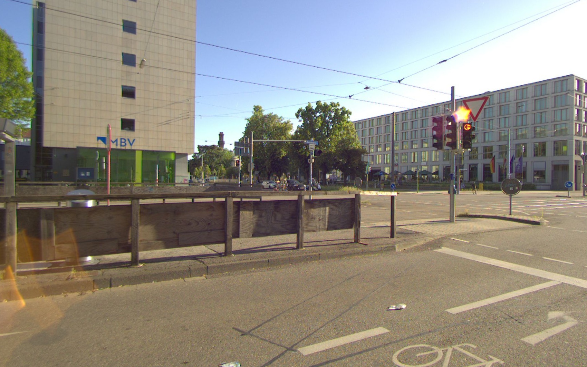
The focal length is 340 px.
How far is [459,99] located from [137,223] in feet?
33.0

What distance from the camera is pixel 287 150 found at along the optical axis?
74313 mm

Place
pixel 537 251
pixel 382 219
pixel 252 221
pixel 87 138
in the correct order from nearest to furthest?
pixel 252 221 → pixel 537 251 → pixel 382 219 → pixel 87 138

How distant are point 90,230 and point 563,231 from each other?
38.5 feet

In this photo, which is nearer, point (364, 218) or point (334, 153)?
point (364, 218)

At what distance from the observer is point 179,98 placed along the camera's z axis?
3839 centimetres

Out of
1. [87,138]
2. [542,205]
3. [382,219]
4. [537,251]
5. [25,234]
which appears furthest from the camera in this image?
[87,138]

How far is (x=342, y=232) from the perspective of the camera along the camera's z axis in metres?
8.37

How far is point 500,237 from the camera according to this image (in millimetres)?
8623

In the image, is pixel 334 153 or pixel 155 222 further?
pixel 334 153

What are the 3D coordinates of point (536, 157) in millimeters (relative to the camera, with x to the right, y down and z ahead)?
(53461, -5580, 73916)

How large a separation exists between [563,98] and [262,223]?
86652 millimetres

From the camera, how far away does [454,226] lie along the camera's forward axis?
9.97m

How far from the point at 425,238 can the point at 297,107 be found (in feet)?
199

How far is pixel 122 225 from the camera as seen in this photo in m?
5.03

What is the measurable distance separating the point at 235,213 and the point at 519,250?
5907 mm

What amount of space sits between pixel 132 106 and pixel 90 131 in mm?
4740

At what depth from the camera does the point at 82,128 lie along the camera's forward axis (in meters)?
33.9

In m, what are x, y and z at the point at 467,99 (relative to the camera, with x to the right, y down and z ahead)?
(5.64, -2.62, 10.92)

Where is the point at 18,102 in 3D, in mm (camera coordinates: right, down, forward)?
(-21888, -6222, 27218)

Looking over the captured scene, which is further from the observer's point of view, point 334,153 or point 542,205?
point 334,153

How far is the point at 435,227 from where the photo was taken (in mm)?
9620

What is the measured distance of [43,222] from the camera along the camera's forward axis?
15.0ft
